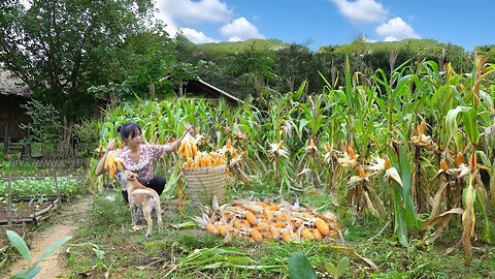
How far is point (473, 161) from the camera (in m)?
2.719
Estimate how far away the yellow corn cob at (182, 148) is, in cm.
431.2
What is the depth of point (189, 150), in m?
4.270
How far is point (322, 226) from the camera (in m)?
3.289
